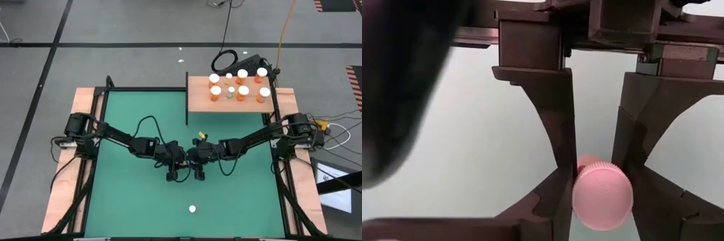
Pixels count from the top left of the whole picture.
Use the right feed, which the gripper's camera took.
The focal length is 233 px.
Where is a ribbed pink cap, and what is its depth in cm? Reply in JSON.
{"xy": [602, 197], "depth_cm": 9.3}
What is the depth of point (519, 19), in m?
0.08
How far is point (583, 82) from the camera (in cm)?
20.6
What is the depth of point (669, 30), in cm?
8.4
